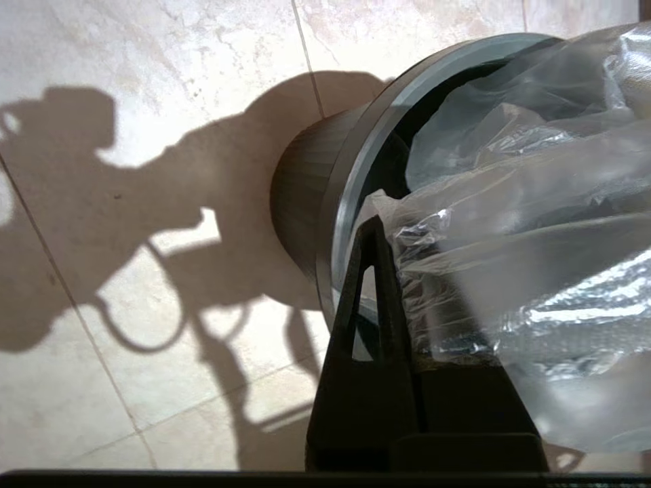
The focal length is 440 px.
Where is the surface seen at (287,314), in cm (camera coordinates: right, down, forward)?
(-4.9, 8.8, 55.0)

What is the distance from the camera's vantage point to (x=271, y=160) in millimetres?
511

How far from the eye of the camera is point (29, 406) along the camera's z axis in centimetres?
46.8

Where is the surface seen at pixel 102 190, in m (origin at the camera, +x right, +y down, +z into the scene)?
(-0.227, -0.055, 0.460)

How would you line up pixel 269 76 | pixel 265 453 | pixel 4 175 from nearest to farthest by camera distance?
1. pixel 4 175
2. pixel 269 76
3. pixel 265 453

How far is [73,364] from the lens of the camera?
47.7 cm

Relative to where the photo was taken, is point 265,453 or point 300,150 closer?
point 300,150

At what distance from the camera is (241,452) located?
560mm

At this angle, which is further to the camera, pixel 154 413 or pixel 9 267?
pixel 154 413

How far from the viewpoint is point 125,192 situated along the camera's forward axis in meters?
0.468

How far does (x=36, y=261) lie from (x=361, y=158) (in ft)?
1.282

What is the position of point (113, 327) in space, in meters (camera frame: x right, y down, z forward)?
(-0.228, 0.090, 0.484)

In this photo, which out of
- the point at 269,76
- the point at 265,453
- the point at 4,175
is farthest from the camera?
the point at 265,453

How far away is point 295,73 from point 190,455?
0.468 meters

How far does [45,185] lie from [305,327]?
317 mm

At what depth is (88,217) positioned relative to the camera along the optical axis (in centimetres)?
46.0

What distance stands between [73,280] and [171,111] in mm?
201

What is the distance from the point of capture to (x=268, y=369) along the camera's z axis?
1.815 ft

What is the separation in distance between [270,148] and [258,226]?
9.1 centimetres

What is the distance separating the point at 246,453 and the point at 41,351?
264 millimetres

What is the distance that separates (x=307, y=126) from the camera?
0.514 metres

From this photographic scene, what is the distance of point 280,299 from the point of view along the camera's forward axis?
21.37 inches

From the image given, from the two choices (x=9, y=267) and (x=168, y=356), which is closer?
(x=9, y=267)
